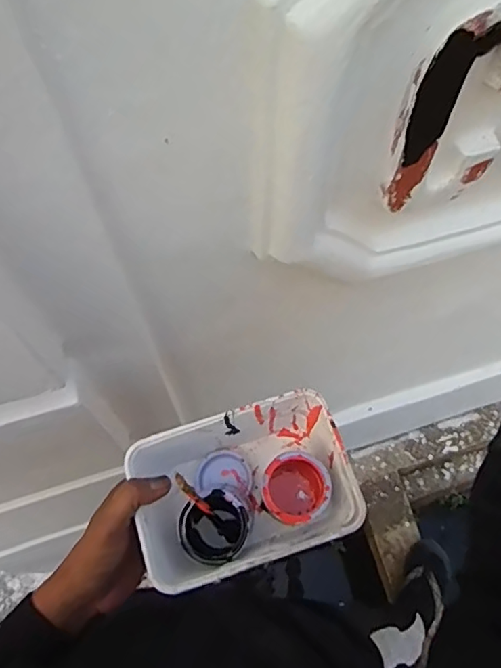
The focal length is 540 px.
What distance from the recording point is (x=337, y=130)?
0.37 metres

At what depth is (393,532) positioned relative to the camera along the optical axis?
4.404ft

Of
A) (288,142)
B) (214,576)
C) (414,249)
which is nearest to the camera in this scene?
(288,142)

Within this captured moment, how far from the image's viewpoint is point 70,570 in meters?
0.43

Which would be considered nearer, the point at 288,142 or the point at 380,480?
the point at 288,142

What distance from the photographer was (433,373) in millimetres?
1059

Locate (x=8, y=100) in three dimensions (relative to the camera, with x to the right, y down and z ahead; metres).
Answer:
(-0.128, -0.124, 0.289)

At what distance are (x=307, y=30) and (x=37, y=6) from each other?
0.13 metres

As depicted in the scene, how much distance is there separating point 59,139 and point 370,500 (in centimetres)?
123.5

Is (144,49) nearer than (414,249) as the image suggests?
Yes

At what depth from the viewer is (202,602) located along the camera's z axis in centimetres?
42.7

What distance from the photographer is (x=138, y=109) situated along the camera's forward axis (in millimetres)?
327

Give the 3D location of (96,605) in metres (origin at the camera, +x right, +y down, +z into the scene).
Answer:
(-0.124, 0.219, 0.443)

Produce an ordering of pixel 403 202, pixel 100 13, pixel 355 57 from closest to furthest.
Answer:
pixel 100 13, pixel 355 57, pixel 403 202

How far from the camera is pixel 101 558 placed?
42.2 centimetres

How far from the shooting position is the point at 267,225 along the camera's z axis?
1.477 ft

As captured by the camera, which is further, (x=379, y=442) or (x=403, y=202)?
(x=379, y=442)

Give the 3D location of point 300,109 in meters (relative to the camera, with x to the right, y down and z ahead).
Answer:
(0.030, -0.136, 0.327)

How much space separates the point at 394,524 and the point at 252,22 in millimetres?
1289

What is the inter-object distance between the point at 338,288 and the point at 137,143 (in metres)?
0.32

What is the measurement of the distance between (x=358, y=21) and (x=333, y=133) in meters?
0.09

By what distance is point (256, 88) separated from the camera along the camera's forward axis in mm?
323

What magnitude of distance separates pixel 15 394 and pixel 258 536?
0.25 metres
